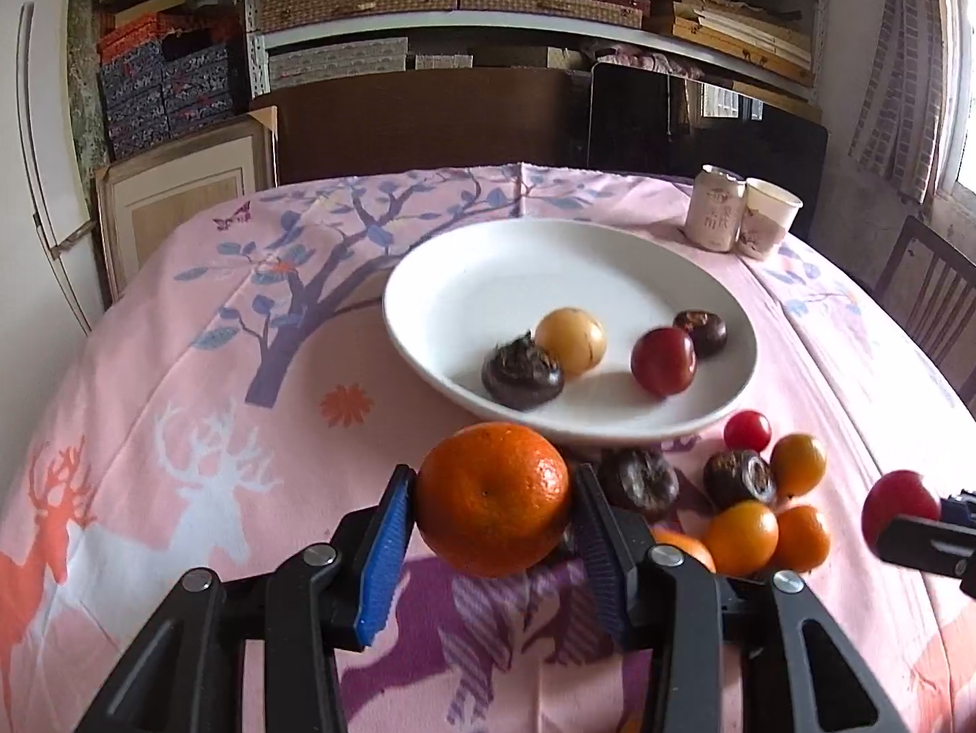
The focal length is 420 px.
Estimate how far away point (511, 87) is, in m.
0.959
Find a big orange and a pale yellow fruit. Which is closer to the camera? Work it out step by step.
Big orange: pixel (491, 501), depth: about 10.1 cm
Pale yellow fruit: pixel (567, 333), depth: about 23.7 cm
Depths: 10.1 < 23.7
Answer: big orange
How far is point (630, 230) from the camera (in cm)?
44.0
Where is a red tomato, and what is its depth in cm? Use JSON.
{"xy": [745, 429], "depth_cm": 20.7}
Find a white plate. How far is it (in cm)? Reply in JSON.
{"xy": [476, 287], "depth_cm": 32.3}
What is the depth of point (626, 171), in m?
1.072
